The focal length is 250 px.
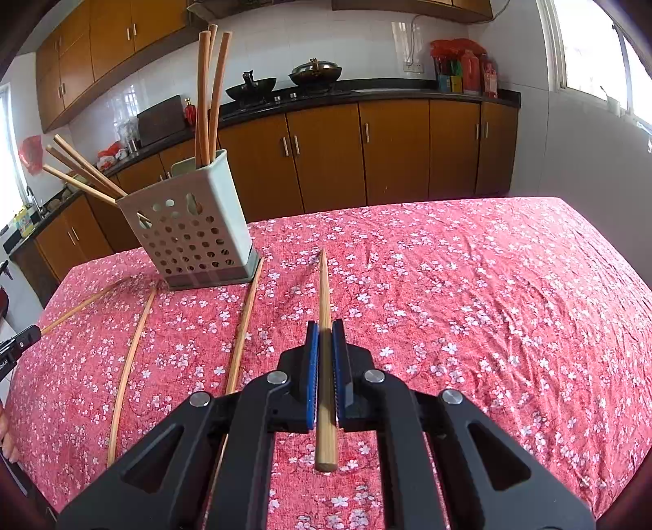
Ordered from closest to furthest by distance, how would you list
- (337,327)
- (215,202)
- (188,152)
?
(337,327)
(215,202)
(188,152)

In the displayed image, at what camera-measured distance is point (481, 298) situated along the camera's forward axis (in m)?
0.225

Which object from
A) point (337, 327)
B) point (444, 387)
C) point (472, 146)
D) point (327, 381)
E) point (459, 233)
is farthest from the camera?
point (472, 146)

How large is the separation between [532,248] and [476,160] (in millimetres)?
1463

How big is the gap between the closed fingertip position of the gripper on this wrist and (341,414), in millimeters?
68

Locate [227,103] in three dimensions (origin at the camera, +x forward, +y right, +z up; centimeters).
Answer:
(145.3, -71.5, 117.0)

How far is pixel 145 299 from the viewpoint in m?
0.290

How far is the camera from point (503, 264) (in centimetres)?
25.6

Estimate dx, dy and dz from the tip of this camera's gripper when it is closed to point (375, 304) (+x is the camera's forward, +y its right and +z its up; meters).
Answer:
(0.113, 0.048, -0.002)

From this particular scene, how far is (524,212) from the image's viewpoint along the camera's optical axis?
0.343 metres

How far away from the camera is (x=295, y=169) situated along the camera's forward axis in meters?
1.333

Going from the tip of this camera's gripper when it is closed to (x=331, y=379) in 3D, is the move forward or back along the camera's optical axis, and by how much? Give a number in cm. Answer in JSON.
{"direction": "back", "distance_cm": 4.4}

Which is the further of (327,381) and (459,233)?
(459,233)

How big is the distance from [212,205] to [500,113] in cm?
182.0

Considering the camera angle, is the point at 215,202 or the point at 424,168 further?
the point at 424,168

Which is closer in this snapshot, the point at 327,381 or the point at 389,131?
the point at 327,381

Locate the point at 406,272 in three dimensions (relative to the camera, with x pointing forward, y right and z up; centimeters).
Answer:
(27.0, 8.9, -0.9)

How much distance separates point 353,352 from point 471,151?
1720mm

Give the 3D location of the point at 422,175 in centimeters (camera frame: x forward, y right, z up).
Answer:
(142.3, 60.8, 56.2)

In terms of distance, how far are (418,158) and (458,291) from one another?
1364mm

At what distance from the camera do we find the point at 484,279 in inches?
9.53

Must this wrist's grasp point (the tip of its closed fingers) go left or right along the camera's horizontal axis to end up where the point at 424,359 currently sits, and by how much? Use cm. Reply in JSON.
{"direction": "right", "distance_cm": 8.0}

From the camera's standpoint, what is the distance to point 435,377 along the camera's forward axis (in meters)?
0.172

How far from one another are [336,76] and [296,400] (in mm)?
1624

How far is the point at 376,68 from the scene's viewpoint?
1416 millimetres

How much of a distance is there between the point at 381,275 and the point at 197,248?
20.8 centimetres

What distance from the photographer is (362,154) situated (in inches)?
51.81
